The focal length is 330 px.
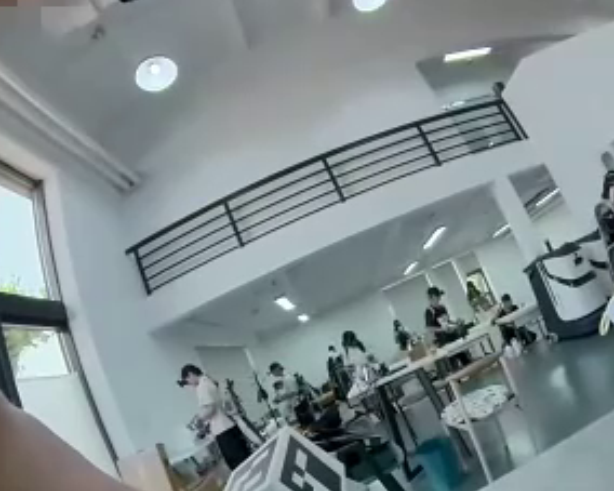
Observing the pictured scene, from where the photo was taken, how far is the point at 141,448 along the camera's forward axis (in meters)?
2.716

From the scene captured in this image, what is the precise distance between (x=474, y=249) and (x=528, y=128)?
203.2cm

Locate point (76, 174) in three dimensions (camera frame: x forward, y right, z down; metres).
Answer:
(4.004, -2.972, -1.046)

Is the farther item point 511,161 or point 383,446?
point 511,161

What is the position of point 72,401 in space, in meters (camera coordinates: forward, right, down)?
(2.681, -2.385, 1.377)

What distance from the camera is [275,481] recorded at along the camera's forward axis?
0.150m

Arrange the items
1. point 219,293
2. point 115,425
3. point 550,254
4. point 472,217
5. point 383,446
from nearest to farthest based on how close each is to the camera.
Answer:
point 383,446, point 115,425, point 550,254, point 219,293, point 472,217

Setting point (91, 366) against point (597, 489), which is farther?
point (91, 366)

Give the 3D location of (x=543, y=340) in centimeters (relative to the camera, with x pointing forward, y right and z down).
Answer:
(354.7, 315.8, 112.9)

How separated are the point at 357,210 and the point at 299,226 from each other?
0.758 metres

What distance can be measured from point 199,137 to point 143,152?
867 mm

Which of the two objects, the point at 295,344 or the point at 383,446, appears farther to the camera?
the point at 295,344

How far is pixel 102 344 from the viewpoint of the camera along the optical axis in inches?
121.72

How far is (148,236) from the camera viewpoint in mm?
4353

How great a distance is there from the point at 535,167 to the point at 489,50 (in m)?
2.409

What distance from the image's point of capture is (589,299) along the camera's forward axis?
9.459 ft

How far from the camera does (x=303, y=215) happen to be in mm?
4241

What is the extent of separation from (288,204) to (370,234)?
1.119 m

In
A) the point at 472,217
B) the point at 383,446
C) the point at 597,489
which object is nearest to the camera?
the point at 597,489

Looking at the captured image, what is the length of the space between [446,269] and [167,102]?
4938 mm

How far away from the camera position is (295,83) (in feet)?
15.428

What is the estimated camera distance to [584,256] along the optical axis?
3058 mm

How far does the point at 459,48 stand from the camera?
4749mm
